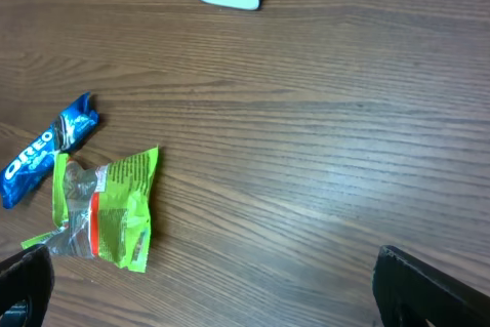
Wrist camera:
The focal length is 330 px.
Give the sideways direction in the photo in which the blue Oreo packet at [28, 168] must be moved to align with the gripper.
1: right 2: left
1
The green packet at [101, 214] needs to end up where the blue Oreo packet at [28, 168] is; how far left/right, up/down and forward/back should it go by the camera's axes?
1: left by 0.125 metres, down by 0.046 metres and forward by 0.075 metres 2: right by 0.125 metres, up by 0.046 metres and forward by 0.075 metres 3: right by 0.125 metres, down by 0.046 metres and forward by 0.075 metres 4: left by 0.125 metres, up by 0.046 metres and forward by 0.075 metres
4
